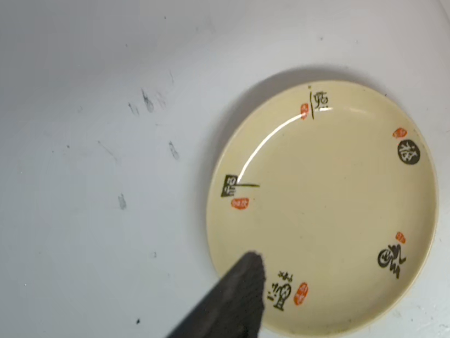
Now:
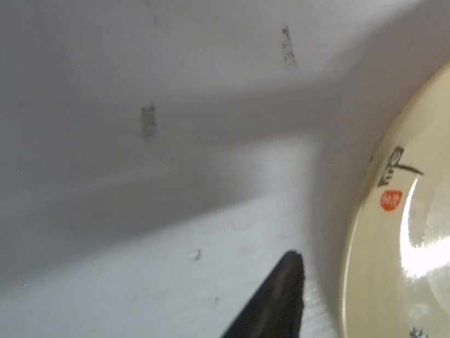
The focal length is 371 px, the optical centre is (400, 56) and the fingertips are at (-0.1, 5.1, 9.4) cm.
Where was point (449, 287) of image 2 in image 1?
[299, 244]
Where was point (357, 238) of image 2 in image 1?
[217, 227]
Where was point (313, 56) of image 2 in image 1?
[186, 149]
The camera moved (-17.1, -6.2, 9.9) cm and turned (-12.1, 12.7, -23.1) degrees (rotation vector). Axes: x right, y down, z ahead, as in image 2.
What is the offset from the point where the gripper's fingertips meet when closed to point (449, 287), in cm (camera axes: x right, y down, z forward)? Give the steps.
In image 1: (299, 244)
Lens distortion: small
Corrected for the turn = (299, 244) rotated by (12.1, -12.7, 23.1) degrees = (161, 98)
Shift in x = 161 - 449 = -288 px
Pixels from centre = 161 - 400 = -239 px
Depth = (focal length × move right - pixels from centre × move ahead) / shift = (371 × (-17.1) - (-239) × 9.9) / (-288) = (-6344.1 - (-2366.1)) / (-288) = -3978 / (-288) = 13.8 cm
Right of the camera ≈ 1.8 cm
Down from the camera ≈ 8.0 cm
Offset = (right, down, depth) - fingertips = (1.8, 8.0, 13.8) - (-0.1, 5.1, 9.4) = (1.9, 2.9, 4.4) cm
Would closing now pinch that exact spot? no
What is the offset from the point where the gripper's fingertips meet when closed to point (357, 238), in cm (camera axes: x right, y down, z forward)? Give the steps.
In image 1: (217, 227)
Lens distortion: small
Corrected for the turn = (217, 227) rotated by (12.1, -12.7, 23.1) degrees = (70, 51)
Shift in x = 70 - 357 = -287 px
Pixels from centre = 70 - 400 = -330 px
Depth = (focal length × move right - pixels from centre × move ahead) / shift = (371 × (-17.1) - (-330) × 9.9) / (-287) = (-6344.1 - (-3267)) / (-287) = -3077.1 / (-287) = 10.7 cm
Right of the camera ≈ -1.2 cm
Down from the camera ≈ 4.9 cm
Offset = (right, down, depth) - fingertips = (-1.2, 4.9, 10.7) - (-0.1, 5.1, 9.4) = (-1.1, -0.2, 1.3) cm
Would closing now pinch that exact spot? maybe
